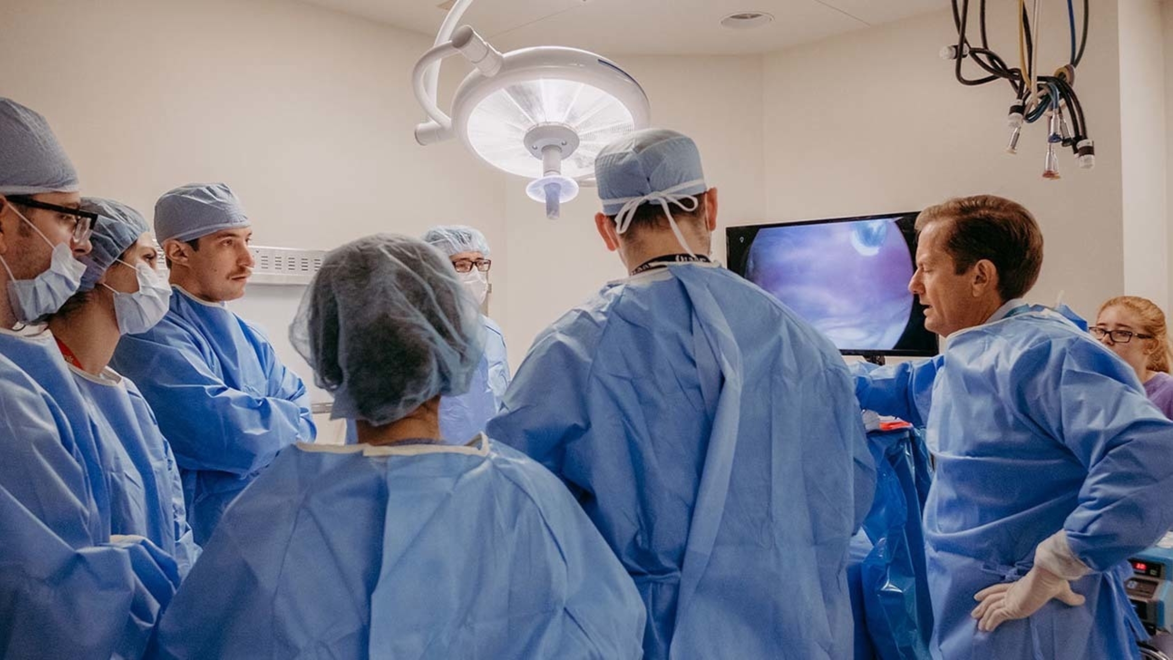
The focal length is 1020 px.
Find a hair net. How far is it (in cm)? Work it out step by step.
Location: (388, 327)
Opposite edges: (334, 250), (433, 395)
Apparent size = √((433 − 334)² + (395 − 250)²) = 176 px
Real size ≈ 24.4 cm
Distance = focal length × real size / apparent size = 1020 × 24.4 / 176 = 141.4 cm
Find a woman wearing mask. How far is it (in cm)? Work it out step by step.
Location: (116, 395)
Opposite edges: (95, 198), (183, 575)
Apparent size = √((183 − 95)² + (575 − 198)²) = 387 px
Real size ≈ 74.0 cm
Distance = focal length × real size / apparent size = 1020 × 74.0 / 387 = 195.0 cm
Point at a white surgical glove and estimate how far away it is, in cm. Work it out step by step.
Location: (1033, 585)
Opposite edges: (977, 623), (1077, 557)
Apparent size = √((1077 − 977)² + (623 − 557)²) = 120 px
Real size ≈ 20.7 cm
Distance = focal length × real size / apparent size = 1020 × 20.7 / 120 = 175.9 cm
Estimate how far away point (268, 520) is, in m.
1.317
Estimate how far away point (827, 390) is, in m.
1.800
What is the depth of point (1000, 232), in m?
1.961
